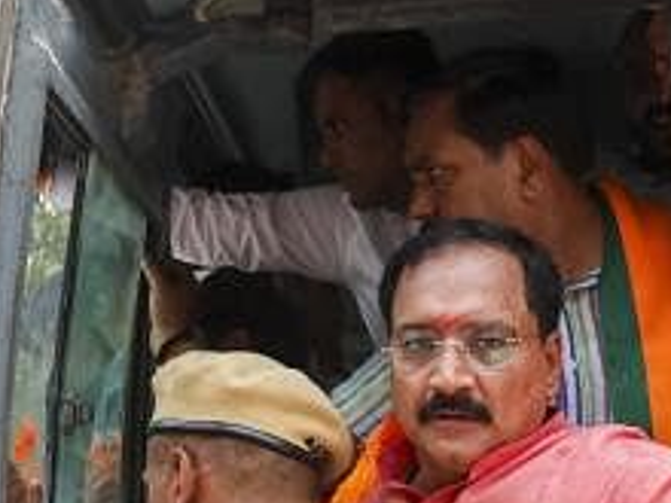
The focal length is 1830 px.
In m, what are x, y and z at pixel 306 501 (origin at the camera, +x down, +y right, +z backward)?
(0.30, -0.03, -2.18)

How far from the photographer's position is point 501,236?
229 centimetres

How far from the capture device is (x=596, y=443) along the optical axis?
2082 mm

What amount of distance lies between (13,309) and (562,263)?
993mm

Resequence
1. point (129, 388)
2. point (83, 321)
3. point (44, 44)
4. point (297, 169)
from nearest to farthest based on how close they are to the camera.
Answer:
1. point (44, 44)
2. point (83, 321)
3. point (129, 388)
4. point (297, 169)

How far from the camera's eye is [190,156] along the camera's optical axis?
3.18 meters

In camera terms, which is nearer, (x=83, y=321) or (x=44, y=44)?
(x=44, y=44)

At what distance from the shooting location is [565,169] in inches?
108

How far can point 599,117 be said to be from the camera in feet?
10.5

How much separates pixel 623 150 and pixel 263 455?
123cm

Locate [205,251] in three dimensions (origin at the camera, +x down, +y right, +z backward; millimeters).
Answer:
(0, -215, -3036)

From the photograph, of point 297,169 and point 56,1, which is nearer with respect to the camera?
point 56,1

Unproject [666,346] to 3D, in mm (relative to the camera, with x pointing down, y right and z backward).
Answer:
(124, 436, -2397)

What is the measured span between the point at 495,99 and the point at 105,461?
0.80 meters

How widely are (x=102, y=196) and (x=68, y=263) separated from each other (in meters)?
0.17

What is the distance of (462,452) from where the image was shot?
215 cm

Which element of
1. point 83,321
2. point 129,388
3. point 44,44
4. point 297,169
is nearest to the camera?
point 44,44

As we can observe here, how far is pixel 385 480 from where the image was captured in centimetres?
237

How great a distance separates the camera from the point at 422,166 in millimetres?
2822

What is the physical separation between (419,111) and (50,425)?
0.89 metres

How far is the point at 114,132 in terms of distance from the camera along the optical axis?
239 cm

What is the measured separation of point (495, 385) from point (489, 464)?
97 mm

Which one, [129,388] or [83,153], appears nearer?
[83,153]
